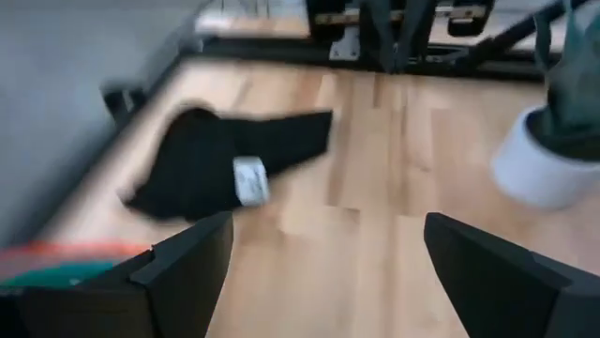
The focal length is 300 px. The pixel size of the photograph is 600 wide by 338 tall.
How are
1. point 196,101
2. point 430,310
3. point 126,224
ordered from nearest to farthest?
point 430,310 < point 126,224 < point 196,101

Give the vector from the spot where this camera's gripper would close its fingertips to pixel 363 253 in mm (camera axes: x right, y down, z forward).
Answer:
(59, 75, 239)

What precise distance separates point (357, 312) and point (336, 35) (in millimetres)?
305

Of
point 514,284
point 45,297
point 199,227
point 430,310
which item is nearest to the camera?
point 45,297

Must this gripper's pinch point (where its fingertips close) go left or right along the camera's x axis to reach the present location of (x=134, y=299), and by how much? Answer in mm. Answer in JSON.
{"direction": "left", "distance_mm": 41}

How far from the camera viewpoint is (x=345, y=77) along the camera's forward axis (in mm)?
567

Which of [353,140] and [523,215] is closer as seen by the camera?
[523,215]

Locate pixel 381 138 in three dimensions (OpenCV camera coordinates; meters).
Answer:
(0.119, -0.051, 0.463)

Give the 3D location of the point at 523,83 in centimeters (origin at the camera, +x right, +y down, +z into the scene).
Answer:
(39.0, -15.7, 53.0)

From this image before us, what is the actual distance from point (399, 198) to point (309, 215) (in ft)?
0.390

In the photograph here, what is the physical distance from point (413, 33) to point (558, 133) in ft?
0.644

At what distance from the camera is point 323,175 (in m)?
0.424

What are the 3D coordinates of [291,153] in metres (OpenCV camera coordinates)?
(-0.016, -0.026, 0.430)

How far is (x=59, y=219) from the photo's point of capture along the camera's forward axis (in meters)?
0.385

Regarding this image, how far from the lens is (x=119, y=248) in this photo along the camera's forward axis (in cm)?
36.5

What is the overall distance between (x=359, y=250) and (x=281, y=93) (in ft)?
1.035

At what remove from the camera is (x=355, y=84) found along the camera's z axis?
1.809 ft

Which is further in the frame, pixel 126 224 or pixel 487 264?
pixel 126 224

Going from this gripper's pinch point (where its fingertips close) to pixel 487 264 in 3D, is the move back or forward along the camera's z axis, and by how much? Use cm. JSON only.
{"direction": "back", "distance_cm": 3.5}

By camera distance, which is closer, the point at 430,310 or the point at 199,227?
the point at 199,227

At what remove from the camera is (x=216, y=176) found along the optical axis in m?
0.389

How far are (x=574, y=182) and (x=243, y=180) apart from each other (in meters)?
0.385

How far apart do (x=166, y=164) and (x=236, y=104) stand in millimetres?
172

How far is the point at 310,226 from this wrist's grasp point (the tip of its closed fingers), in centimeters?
27.0

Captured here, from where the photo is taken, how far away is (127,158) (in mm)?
455

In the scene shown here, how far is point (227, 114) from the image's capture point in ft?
1.681

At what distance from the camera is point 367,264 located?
341 mm
